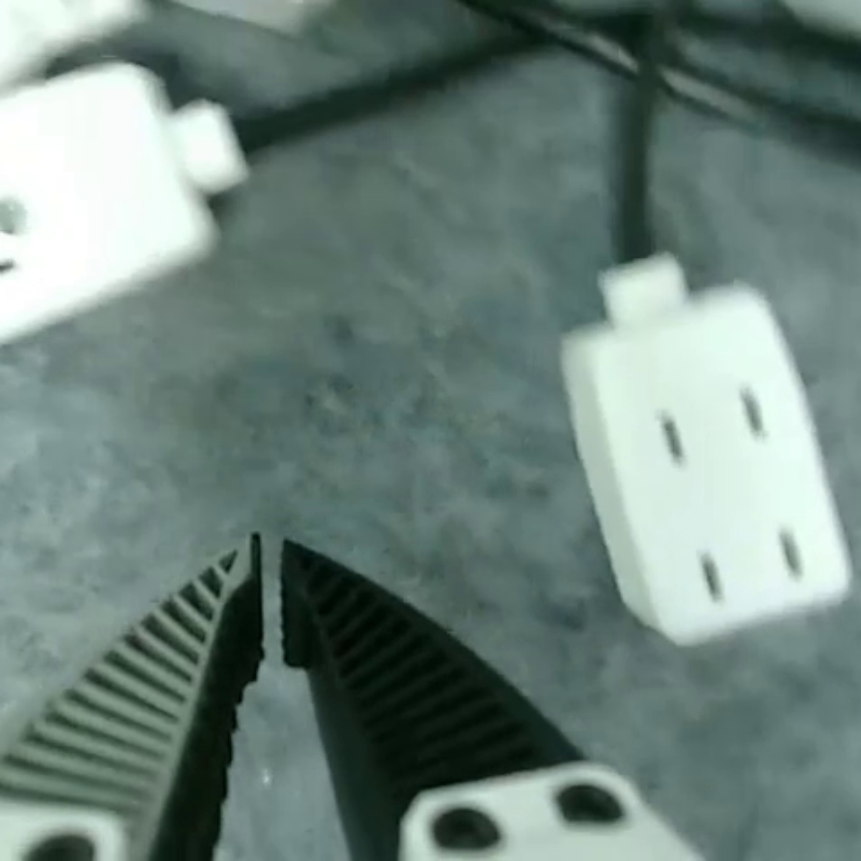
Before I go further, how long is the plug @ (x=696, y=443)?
~57 mm.

